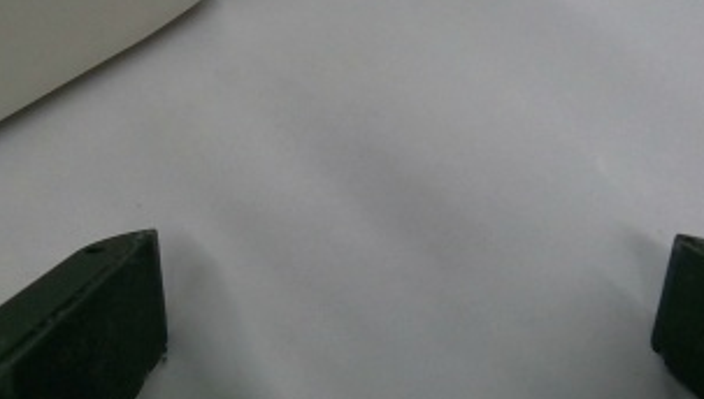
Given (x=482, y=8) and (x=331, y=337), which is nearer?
(x=331, y=337)

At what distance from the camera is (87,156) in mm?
128

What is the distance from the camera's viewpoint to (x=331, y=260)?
0.114 meters

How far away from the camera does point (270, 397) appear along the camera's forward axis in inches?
4.00

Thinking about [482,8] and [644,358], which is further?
[482,8]

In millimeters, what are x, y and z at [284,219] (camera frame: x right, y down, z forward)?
(-16, 5, 119)

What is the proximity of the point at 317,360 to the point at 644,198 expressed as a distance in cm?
8.6

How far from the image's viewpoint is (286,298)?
11.1 centimetres

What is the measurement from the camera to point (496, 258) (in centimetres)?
11.4

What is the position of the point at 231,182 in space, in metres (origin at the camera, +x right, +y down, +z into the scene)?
(-0.029, -0.004, 0.124)

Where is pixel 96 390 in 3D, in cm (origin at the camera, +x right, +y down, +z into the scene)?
(-3.4, 2.6, 6.7)

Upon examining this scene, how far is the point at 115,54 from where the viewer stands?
0.459ft

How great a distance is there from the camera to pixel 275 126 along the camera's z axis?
13.1cm

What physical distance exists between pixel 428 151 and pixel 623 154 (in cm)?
4.9

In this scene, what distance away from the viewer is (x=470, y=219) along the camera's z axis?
118 millimetres

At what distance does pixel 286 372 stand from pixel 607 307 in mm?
70

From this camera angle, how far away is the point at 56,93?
0.446 feet

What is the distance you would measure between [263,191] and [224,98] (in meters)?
0.031

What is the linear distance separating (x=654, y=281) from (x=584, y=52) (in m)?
0.066

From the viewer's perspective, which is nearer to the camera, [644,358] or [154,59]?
[644,358]
